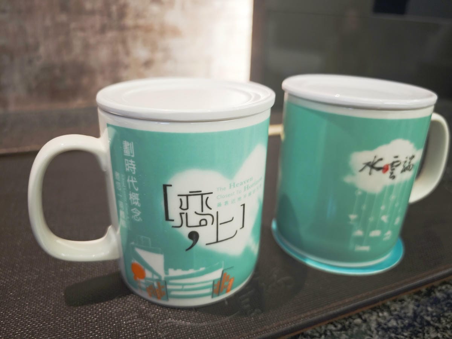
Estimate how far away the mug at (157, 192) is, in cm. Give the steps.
Edge pixels: (27, 192), (263, 192)
Actual size ≈ 12.6 cm
Size in pixels = 263 - 27 = 236 px
Focal length ≈ 300 px
Distance = focal length * actual size / size in pixels = 300 * 12.6 / 236 = 16.0 cm
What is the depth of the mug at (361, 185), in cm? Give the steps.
Edge pixels: (359, 76), (359, 274)
Actual size ≈ 13.1 cm
Size in pixels = 274 - 76 = 198 px
Distance = focal length * actual size / size in pixels = 300 * 13.1 / 198 = 19.8 cm
